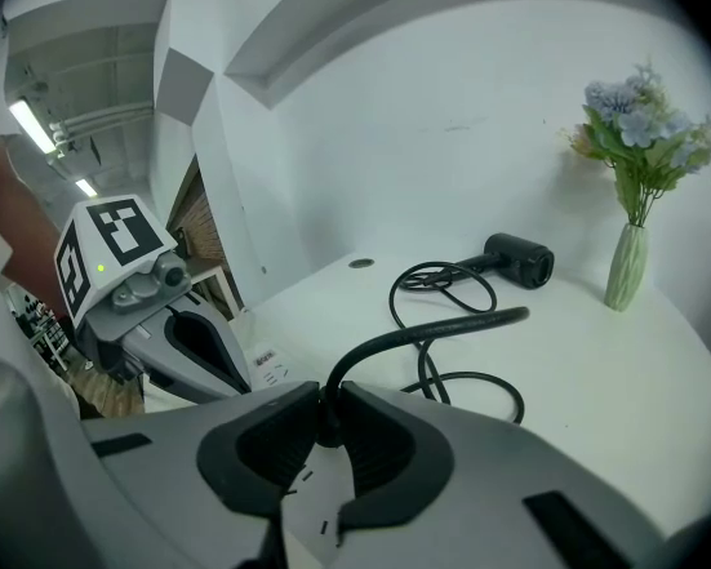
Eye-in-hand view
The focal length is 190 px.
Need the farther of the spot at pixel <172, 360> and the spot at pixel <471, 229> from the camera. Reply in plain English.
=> Measured from the camera, the farther of the spot at pixel <172, 360> and the spot at pixel <471, 229> is the spot at pixel <471, 229>.
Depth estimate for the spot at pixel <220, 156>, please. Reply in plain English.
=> Looking through the camera, the spot at pixel <220, 156> is about 54.0 cm away.
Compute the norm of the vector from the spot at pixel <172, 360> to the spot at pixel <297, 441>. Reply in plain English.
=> The distance of the spot at pixel <172, 360> from the spot at pixel <297, 441> is about 10.9 cm.
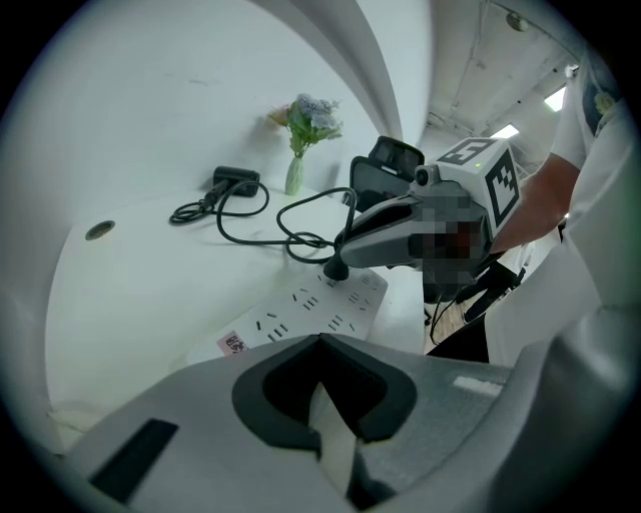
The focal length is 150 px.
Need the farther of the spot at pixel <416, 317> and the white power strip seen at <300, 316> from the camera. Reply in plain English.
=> Measured from the camera, the farther of the spot at pixel <416, 317> and the white power strip seen at <300, 316> is the spot at pixel <416, 317>.
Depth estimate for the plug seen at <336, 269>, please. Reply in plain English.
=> Looking through the camera, the plug seen at <336, 269> is about 15.8 cm away.
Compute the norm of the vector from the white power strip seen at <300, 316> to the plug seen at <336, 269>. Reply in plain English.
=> The distance of the white power strip seen at <300, 316> from the plug seen at <336, 269> is about 6.0 cm.
